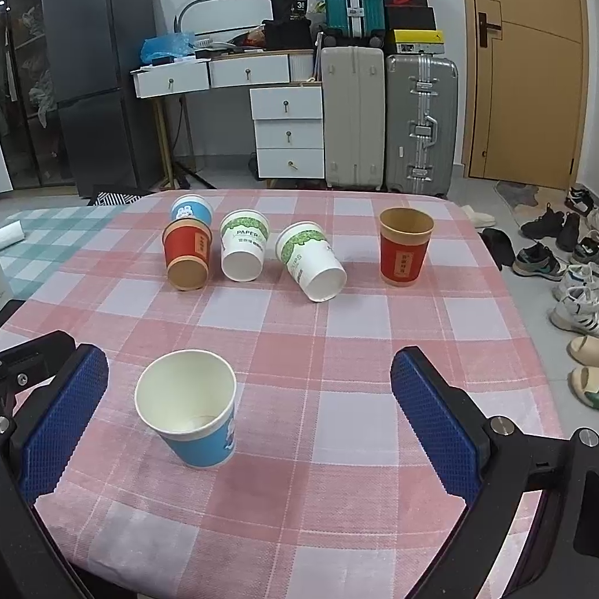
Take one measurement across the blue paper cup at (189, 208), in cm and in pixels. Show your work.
Real span ≈ 6.5 cm
Endpoints: (172, 206), (211, 211)
Span in pixels = √((211 - 172)² + (211 - 206)²) = 39 px
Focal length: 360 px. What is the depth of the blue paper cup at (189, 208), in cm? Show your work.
Depth = focal length · real span / span in pixels = 360 · 6.5 / 39 = 60.0 cm
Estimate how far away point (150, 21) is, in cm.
201.6
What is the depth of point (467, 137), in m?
2.055
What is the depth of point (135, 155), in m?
2.094
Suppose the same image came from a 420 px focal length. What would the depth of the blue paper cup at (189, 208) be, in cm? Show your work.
Depth = focal length · real span / span in pixels = 420 · 6.5 / 39 = 70.0 cm
